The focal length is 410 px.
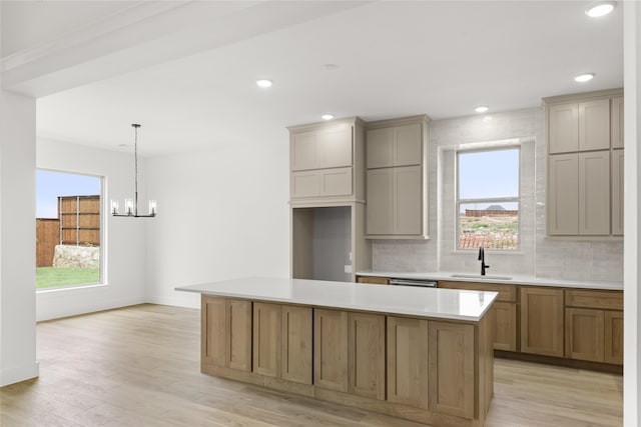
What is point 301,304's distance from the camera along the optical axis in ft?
10.5

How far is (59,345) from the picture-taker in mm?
4809

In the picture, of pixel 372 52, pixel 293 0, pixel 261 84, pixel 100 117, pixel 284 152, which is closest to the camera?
pixel 293 0

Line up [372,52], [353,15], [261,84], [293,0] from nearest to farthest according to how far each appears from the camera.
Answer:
[293,0] → [353,15] → [372,52] → [261,84]

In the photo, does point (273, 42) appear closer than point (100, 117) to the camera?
Yes

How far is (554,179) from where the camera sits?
4367 millimetres

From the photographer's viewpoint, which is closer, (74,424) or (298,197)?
(74,424)

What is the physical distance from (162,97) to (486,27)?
3.26 metres

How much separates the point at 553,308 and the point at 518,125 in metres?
2.11

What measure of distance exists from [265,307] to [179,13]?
226 centimetres

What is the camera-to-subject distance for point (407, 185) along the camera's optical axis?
514 cm

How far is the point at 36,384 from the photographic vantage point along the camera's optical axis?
3514mm

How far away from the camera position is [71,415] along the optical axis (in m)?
2.93

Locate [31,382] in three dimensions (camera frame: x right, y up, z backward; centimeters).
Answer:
(-251, -147, -355)

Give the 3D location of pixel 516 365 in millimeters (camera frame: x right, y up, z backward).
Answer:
(2009, -1562, -4188)

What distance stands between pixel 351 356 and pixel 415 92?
8.88ft

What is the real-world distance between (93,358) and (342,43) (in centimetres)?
399

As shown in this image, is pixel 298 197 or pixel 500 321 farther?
pixel 298 197

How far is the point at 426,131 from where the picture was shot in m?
5.13

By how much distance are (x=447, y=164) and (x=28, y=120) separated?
15.3 feet

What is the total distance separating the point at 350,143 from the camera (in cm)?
519

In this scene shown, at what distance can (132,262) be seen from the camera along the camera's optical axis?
7.51 meters

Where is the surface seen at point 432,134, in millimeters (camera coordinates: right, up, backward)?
(1441, 1021, -5266)
